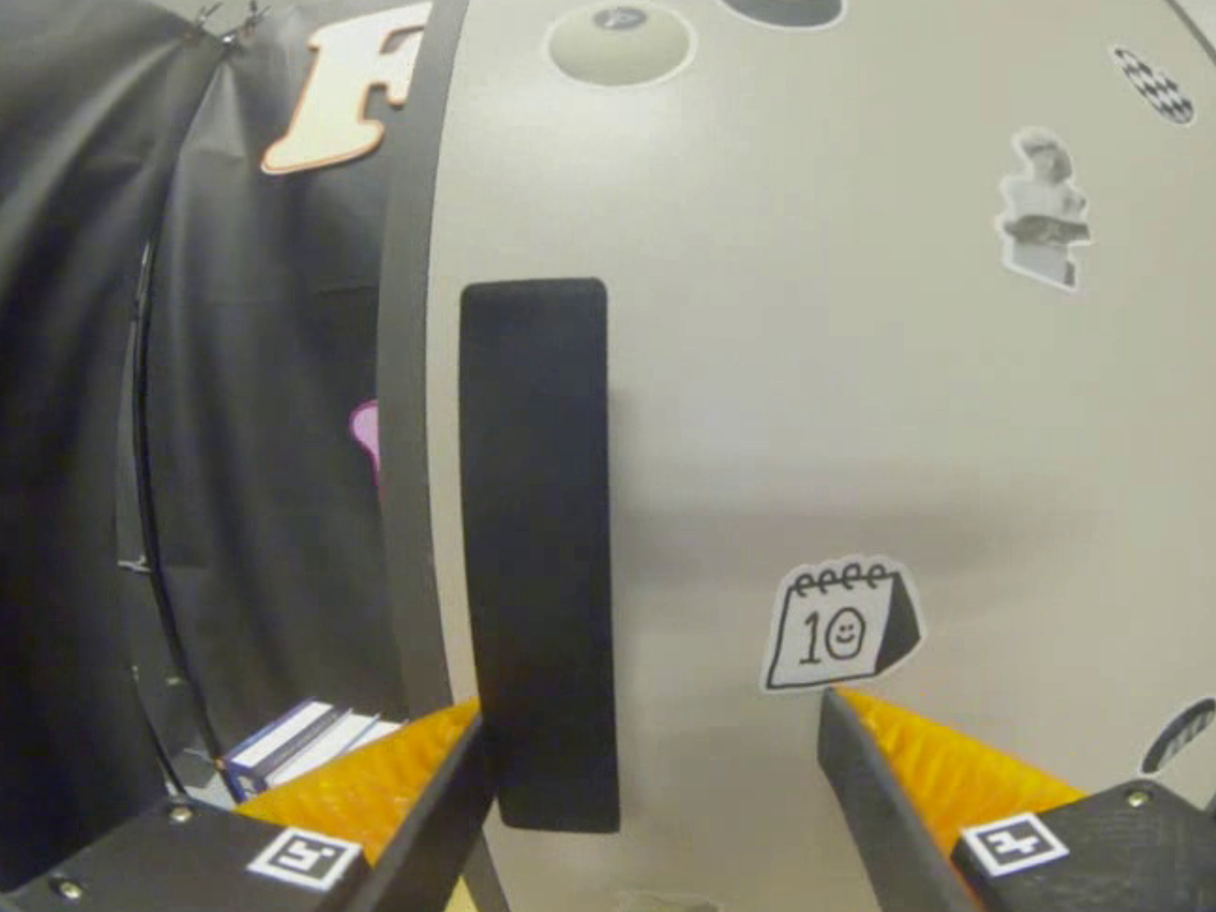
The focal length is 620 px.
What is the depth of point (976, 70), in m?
0.14
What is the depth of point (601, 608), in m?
0.12
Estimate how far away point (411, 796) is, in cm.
9.0
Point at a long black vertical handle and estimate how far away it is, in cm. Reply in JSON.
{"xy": [528, 321], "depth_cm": 11.3}
